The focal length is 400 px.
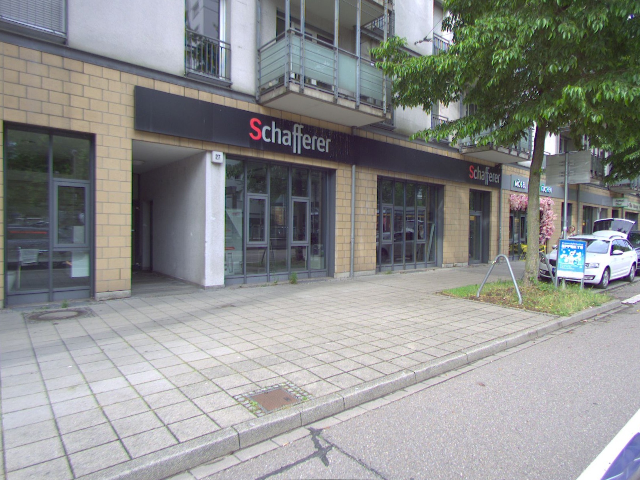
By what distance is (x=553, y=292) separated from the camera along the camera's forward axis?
862cm

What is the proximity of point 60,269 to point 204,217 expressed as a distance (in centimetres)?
333

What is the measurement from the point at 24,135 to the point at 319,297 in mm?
6378

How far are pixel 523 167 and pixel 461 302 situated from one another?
1297 cm

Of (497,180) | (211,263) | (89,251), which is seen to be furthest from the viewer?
(497,180)

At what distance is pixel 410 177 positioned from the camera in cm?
1303

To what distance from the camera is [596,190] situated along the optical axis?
24470mm

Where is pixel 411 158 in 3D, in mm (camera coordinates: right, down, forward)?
(2957, -2525, 12702)

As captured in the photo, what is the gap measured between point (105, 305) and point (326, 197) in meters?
6.34

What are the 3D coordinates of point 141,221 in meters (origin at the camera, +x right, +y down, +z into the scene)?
(-5.60, -0.58, 12.67)

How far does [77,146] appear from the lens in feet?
28.2

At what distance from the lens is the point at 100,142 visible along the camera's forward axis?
739 centimetres

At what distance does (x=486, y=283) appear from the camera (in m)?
10.5

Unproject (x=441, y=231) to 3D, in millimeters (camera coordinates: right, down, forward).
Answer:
(4537, -301, 14623)

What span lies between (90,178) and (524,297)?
899 cm

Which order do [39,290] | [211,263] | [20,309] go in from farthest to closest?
[211,263] > [39,290] > [20,309]

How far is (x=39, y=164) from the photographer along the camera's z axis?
11.1 m

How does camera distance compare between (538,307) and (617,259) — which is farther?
(617,259)

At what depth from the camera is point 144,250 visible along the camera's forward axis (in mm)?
12759

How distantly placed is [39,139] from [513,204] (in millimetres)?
17287

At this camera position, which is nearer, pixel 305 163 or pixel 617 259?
pixel 305 163

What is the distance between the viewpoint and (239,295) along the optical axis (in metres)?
8.13
